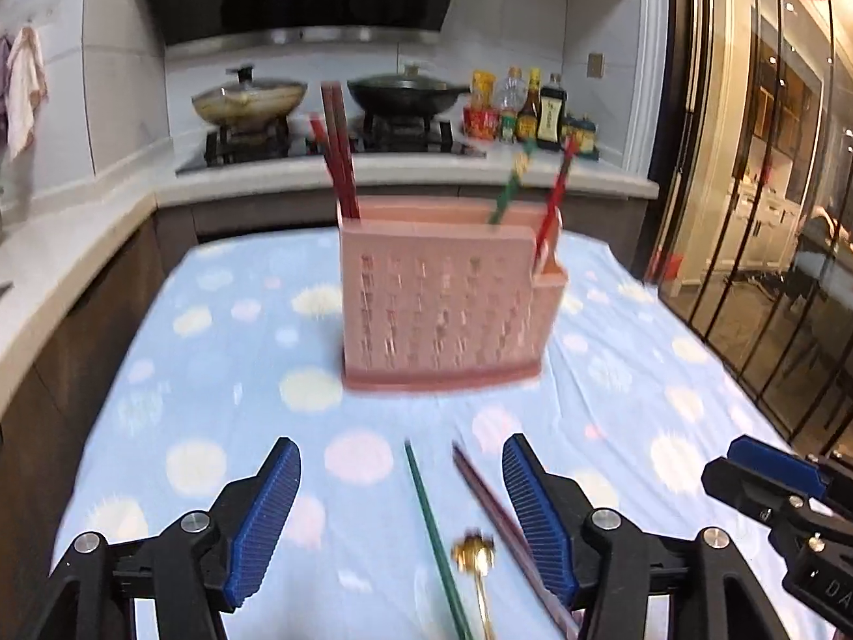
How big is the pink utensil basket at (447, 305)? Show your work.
True size: about 15.9 cm
Opposite edges: (452, 198), (452, 389)
Apparent size = 389 - 198 = 191 px
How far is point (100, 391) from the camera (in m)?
0.477
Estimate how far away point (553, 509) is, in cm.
8.0
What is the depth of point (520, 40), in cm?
113.8
